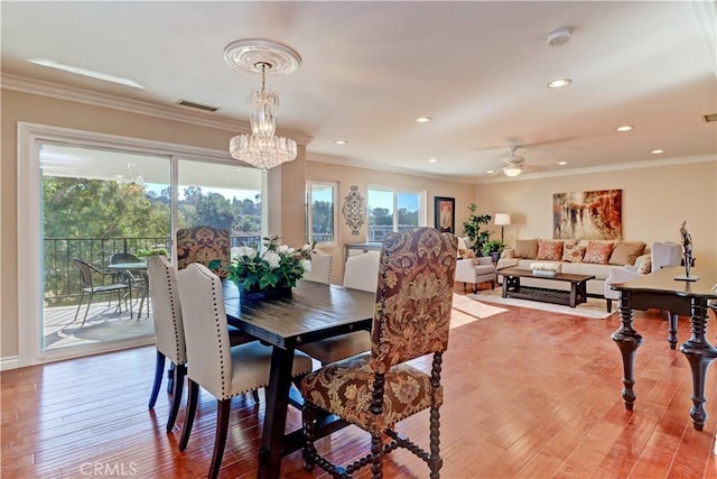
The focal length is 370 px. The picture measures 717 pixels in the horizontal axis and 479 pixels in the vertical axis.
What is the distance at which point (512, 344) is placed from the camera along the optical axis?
376 centimetres

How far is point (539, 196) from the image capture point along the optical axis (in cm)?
843

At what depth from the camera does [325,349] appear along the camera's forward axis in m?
2.21

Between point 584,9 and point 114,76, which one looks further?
point 114,76

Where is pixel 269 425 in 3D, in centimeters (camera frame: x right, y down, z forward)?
(-41, 86, 172)

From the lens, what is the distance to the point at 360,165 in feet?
22.8

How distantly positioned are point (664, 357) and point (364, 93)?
361 centimetres

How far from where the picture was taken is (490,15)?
2100 mm

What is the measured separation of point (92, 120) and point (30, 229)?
109cm

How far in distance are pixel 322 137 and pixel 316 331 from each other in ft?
12.7

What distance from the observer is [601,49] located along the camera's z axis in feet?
8.27

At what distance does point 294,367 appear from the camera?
1.93 m

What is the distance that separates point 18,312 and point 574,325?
565cm

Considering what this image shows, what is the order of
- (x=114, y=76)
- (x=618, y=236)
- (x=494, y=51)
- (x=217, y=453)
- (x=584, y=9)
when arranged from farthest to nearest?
(x=618, y=236) → (x=114, y=76) → (x=494, y=51) → (x=584, y=9) → (x=217, y=453)

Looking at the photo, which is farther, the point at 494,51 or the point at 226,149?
the point at 226,149

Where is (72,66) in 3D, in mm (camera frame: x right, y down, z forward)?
(-2174, -1310, 2818)

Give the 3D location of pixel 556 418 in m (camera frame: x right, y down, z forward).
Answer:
(1.23, 1.11, 2.31)

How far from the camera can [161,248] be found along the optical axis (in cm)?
394

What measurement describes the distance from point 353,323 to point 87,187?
3223mm

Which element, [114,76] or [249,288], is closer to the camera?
[249,288]

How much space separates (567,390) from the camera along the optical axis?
2695mm

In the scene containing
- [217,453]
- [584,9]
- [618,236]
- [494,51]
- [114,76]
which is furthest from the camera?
[618,236]

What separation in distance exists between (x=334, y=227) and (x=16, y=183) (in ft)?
14.3
